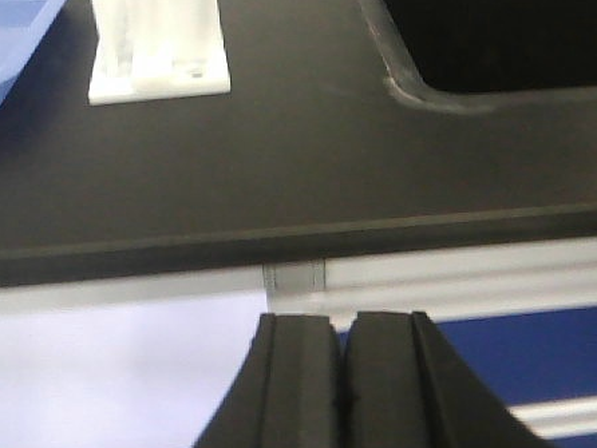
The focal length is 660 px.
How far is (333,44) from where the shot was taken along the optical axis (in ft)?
1.835

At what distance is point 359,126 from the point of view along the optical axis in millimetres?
452

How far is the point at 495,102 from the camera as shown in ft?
1.553

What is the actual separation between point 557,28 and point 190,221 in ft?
2.301

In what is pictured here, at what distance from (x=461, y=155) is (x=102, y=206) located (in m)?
0.223

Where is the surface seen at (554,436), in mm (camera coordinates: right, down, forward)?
(216, 179, 559)

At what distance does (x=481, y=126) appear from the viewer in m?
0.448

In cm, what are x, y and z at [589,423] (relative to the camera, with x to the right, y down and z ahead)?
(24.2, 16.6, 55.0)

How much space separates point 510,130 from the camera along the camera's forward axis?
1.457 feet

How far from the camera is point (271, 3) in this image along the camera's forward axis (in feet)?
2.111

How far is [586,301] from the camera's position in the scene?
1.509 feet

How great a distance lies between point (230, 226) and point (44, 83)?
0.768 ft

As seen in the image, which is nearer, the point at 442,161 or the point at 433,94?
the point at 442,161

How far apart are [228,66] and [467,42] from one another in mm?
468

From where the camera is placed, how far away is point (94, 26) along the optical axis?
597 mm

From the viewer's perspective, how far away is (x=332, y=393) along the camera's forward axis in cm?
9.9

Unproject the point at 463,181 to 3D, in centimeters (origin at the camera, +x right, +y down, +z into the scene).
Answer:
(10.1, -2.6, 39.9)

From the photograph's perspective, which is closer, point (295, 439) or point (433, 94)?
point (295, 439)

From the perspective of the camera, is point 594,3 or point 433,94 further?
point 594,3

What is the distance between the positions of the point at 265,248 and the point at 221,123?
12.7cm

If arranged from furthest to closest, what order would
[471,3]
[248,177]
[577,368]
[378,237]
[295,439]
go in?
[471,3]
[577,368]
[248,177]
[378,237]
[295,439]

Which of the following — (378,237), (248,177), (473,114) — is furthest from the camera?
(473,114)

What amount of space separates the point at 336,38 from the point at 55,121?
0.245 m
